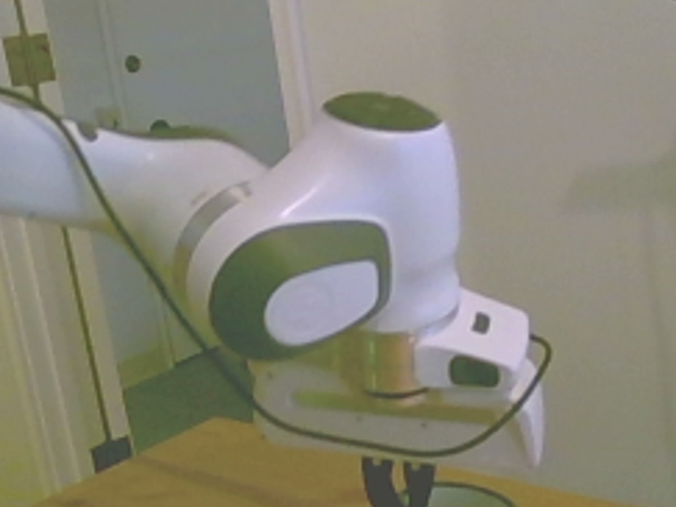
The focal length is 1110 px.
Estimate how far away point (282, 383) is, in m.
0.743
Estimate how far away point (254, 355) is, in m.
0.613
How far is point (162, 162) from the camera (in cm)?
66.2
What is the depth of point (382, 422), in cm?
74.0
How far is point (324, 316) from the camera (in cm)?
61.1
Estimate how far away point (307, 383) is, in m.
0.738
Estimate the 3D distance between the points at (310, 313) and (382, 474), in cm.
20.9
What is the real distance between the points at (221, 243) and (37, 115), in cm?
12.7
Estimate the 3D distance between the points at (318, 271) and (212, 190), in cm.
8.4
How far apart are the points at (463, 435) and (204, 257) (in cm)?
22.9
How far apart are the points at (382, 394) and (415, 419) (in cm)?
3.6
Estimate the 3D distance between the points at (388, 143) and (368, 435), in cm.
22.7
